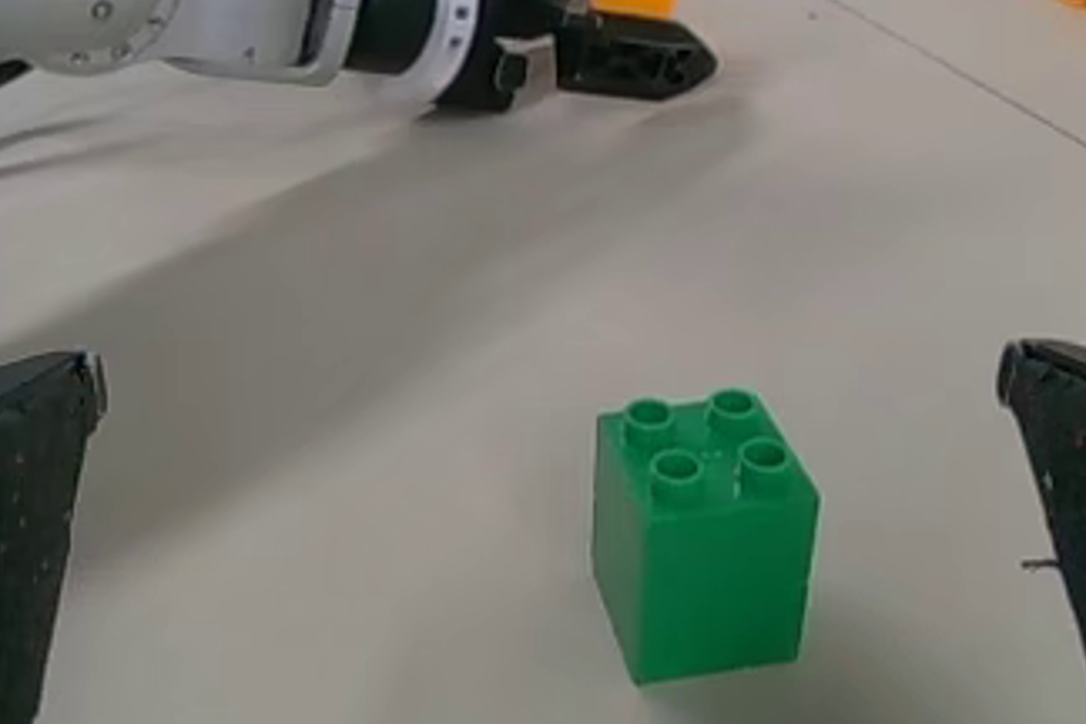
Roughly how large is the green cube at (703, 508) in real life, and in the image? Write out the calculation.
Actual span ≈ 4.8 cm
Endpoints: (691, 400), (722, 670)
Span in pixels = √((722 - 691)² + (670 - 400)²) = 272 px
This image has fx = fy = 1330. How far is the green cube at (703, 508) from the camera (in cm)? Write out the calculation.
Depth = focal length · actual span / span in pixels = 1330 · 4.8 / 272 = 23.5 cm
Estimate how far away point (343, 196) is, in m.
0.414
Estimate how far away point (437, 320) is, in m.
0.348
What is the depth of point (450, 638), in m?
0.245
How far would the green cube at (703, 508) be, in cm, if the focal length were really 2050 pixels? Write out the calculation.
Depth = focal length · actual span / span in pixels = 2050 · 4.8 / 272 = 36.2 cm
